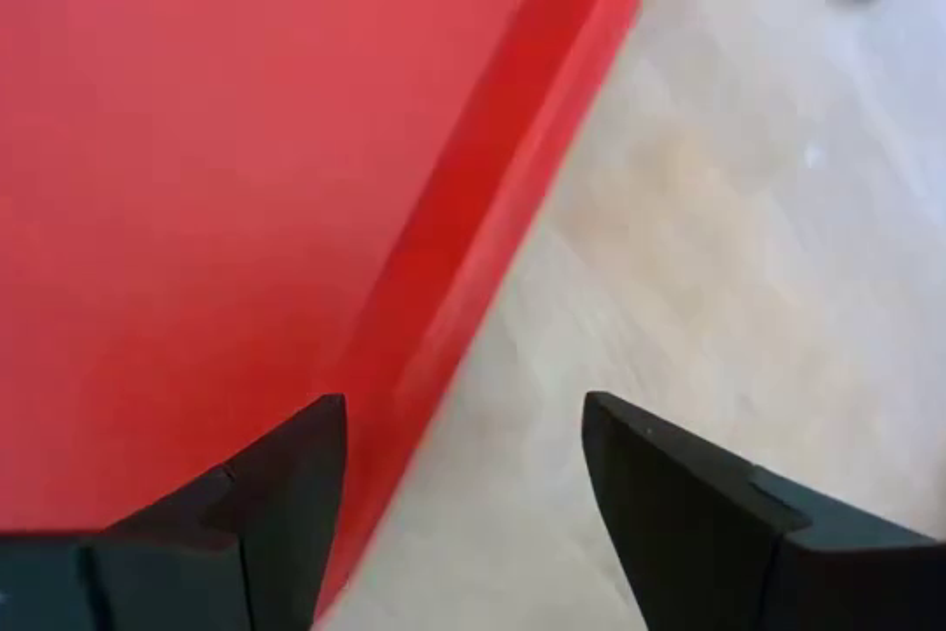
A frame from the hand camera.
<question>Is the tray at pixel x=107, y=228 sitting left or right of the fingertips?</question>
<answer>left</answer>
<question>vertical gripper-frame offset to the tray at pixel x=107, y=228 in centimetres?</question>
<answer>up 3.0 cm</answer>
<question>Tell me the along-axis distance from the gripper's tips to the tray at pixel x=107, y=228. Give it in centimetres.</question>
<answer>approx. 2.9 cm</answer>
